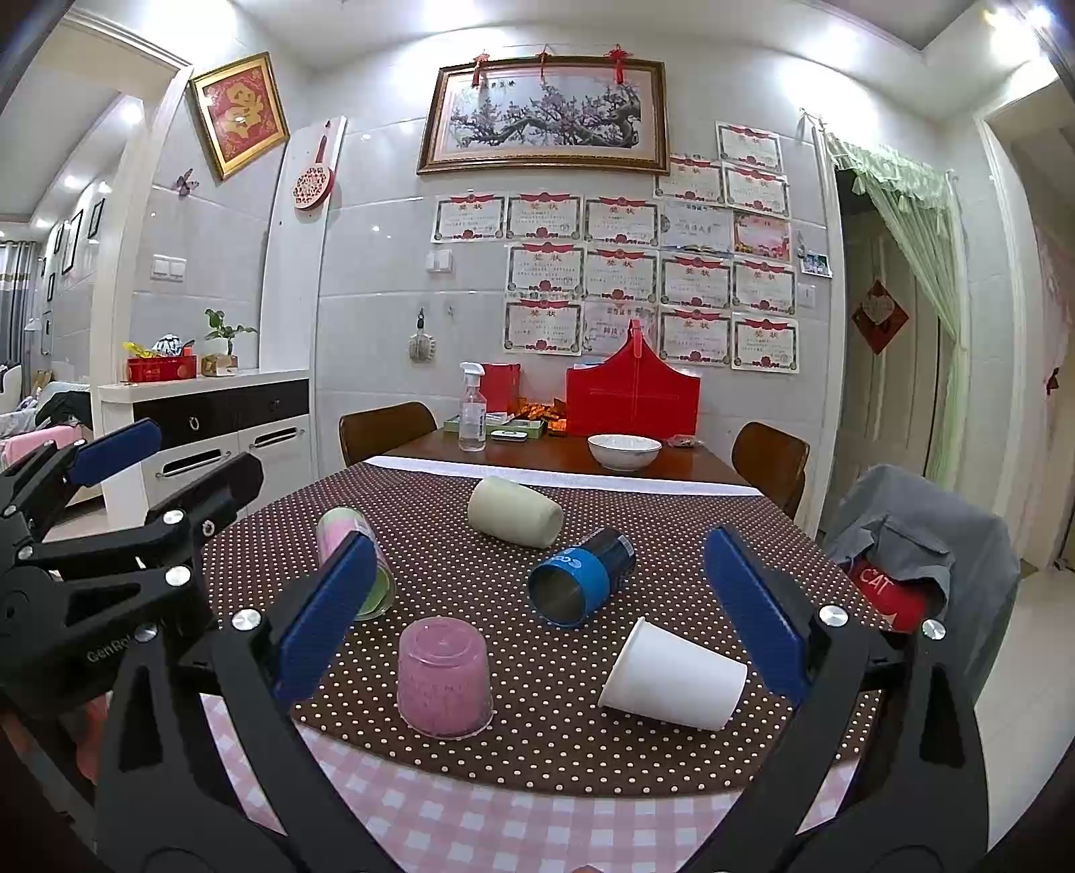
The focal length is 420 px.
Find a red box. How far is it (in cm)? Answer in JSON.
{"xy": [632, 397], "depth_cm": 123.4}
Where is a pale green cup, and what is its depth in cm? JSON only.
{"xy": [513, 513], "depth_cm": 49.9}
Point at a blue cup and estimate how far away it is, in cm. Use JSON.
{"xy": [582, 578], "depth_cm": 34.1}
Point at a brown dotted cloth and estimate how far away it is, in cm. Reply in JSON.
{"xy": [538, 753], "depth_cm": 20.1}
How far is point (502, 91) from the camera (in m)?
1.318
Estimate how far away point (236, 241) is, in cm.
132.1
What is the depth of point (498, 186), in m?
1.396
